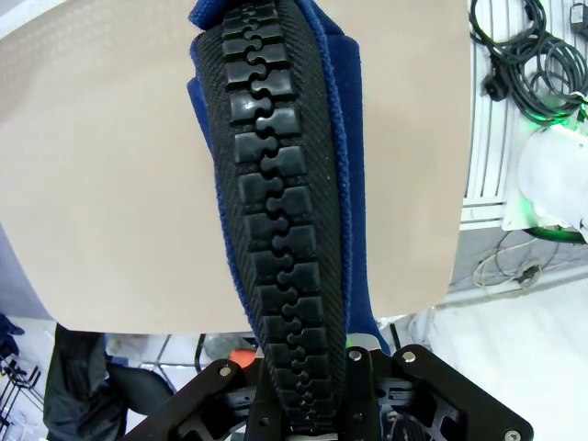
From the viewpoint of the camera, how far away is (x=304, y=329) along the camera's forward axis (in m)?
0.067

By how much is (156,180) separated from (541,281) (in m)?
1.934

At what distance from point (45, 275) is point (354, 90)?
0.481 meters

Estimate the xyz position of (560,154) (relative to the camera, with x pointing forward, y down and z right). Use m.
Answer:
(0.361, -0.101, 0.377)

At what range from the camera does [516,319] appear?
1.378 m

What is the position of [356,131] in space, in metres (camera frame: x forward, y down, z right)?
(0.124, -0.036, 0.023)

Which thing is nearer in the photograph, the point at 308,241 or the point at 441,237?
the point at 308,241

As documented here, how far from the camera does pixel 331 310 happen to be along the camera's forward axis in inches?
2.63

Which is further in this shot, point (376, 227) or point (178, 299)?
point (178, 299)

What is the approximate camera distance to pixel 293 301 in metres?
0.065

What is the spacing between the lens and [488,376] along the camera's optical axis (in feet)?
3.875

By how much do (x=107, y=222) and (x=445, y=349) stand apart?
150.7 cm

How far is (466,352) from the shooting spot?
132.6 centimetres

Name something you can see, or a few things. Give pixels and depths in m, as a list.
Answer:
- navy pouch (277, 230): 0.060 m

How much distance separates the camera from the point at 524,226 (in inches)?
19.30

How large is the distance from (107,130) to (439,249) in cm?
38.6

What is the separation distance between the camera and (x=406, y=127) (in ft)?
0.975

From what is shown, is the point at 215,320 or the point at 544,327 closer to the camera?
the point at 215,320
